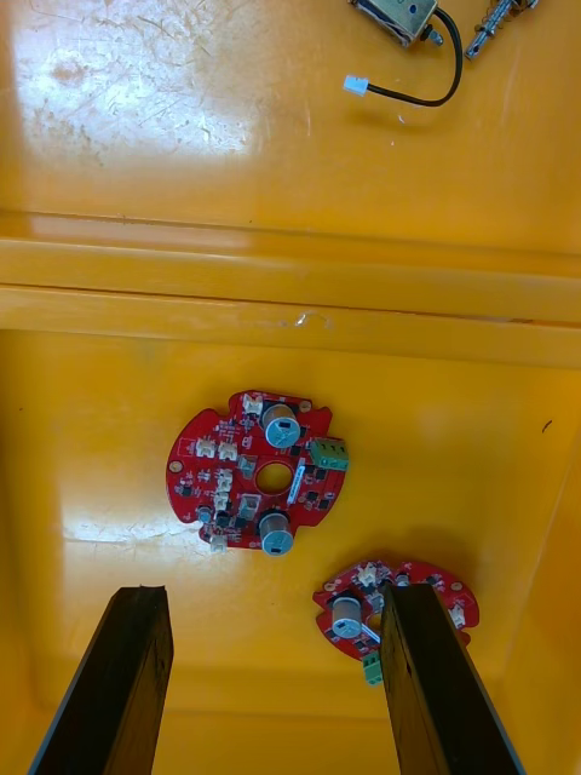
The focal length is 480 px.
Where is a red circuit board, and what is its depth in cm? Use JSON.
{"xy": [224, 482], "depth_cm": 23.7}
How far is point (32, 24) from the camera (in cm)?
18.6
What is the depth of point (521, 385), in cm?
23.5
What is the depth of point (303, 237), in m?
0.21
